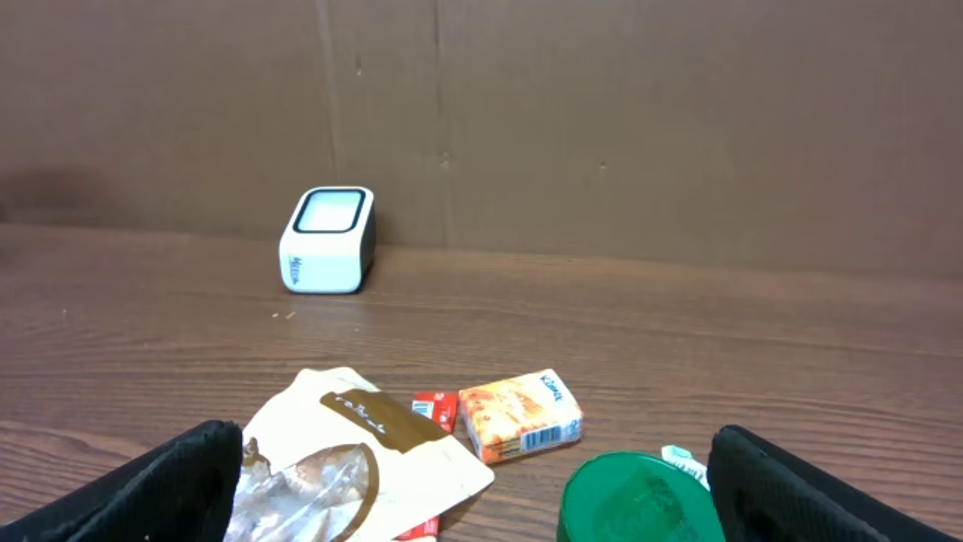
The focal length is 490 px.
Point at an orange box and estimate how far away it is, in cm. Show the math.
Pixel: (519, 411)
Edge pixels: (467, 429), (575, 402)
Span in the image = sqrt((575 - 467)^2 + (429 - 402)^2) = 111 px
Real span ≈ 7.7 cm
Distance = focal length * real span / span in the image = 490 * 7.7 / 111 = 34.0 cm
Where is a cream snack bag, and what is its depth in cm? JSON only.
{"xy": [355, 468], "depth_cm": 27.9}
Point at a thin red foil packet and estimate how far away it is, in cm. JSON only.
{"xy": [437, 404], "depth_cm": 36.6}
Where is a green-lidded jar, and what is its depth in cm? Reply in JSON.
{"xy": [634, 499], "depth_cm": 19.9}
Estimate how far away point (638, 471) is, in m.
0.211
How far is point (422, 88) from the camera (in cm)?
57.7
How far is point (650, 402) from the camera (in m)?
0.373
